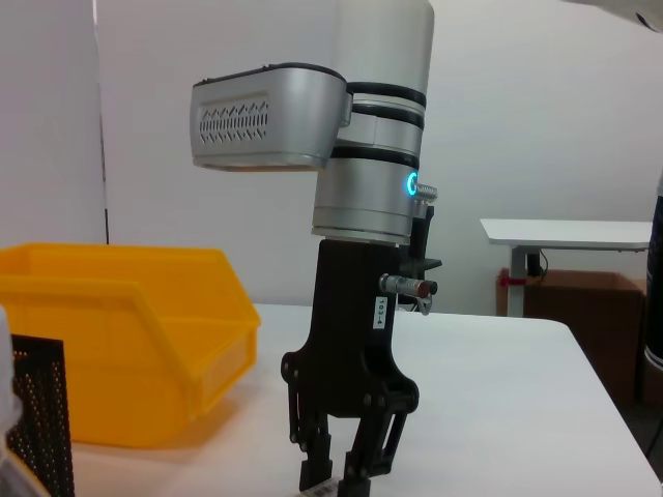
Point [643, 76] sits 8.3 feet from the camera.
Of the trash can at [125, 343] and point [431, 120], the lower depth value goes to the trash can at [125, 343].
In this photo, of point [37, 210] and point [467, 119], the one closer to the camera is point [37, 210].
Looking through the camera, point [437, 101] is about 8.8 feet away.
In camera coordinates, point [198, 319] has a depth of 1.8 feet.
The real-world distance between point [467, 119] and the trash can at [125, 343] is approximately 8.1 feet.
